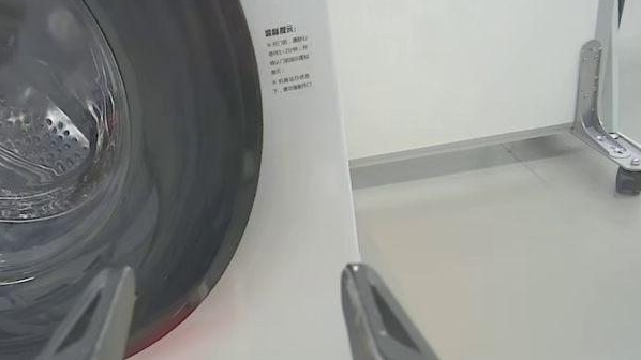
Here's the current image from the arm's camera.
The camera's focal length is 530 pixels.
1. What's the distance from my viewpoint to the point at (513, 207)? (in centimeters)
~103.0 centimeters
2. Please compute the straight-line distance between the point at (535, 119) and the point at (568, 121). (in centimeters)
~7.0 centimeters
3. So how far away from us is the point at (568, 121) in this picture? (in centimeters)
~114.1 centimeters
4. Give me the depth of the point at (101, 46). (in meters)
~0.389 meters
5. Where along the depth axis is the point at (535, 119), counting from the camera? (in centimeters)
~112.8 centimeters
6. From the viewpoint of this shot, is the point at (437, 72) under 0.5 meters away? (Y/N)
N
